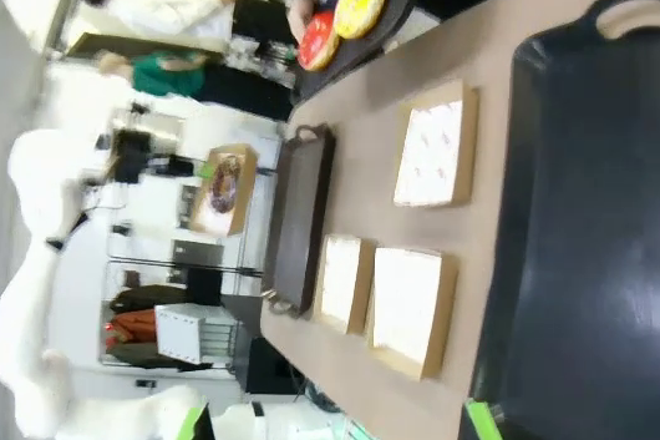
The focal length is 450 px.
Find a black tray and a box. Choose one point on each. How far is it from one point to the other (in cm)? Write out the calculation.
Black tray: at (306, 153), depth ≈ 97.0 cm
Box: at (409, 315), depth ≈ 53.7 cm
Gap across the image ≈ 36.0 cm
Depth gap = 97.0 − 53.7 = 43.3 cm
Straight-line distance = √(gap across the image² + depth gap²) = √(36.0² + 43.3²) = 56.3 cm
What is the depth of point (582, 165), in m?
0.338
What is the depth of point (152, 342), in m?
3.850
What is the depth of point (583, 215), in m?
0.336
